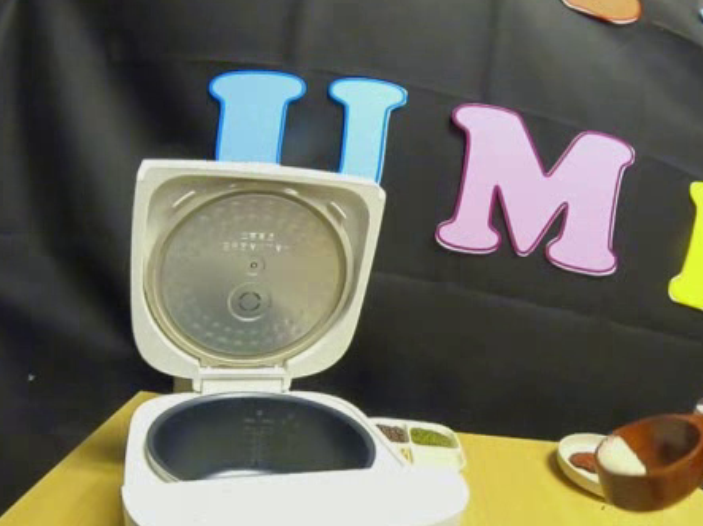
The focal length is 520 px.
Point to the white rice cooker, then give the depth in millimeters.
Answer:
[291, 522], 248 millimeters

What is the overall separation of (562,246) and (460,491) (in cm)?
68.7

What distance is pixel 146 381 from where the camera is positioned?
2.872 ft

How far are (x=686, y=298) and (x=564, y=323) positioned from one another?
0.30 metres

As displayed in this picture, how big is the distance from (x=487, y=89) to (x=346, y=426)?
2.321 feet

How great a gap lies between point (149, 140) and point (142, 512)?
0.77m

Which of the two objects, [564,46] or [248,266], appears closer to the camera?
[248,266]

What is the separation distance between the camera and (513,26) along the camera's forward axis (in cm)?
83.2

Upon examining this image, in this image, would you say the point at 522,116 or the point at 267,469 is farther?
the point at 522,116

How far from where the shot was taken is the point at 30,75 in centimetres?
77.8

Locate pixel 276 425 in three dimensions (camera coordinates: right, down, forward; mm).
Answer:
(-79, 193, 505)

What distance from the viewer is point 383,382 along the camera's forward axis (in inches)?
34.84

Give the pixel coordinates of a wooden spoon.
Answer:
[662,455]

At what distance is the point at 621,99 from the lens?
838 millimetres

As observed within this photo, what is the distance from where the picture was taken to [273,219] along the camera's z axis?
484 millimetres

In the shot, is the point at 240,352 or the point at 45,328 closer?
the point at 240,352

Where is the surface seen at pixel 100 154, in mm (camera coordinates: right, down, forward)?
(-433, -245, 819)

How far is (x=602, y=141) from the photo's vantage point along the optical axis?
84.5 centimetres

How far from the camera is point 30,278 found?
2.647 ft
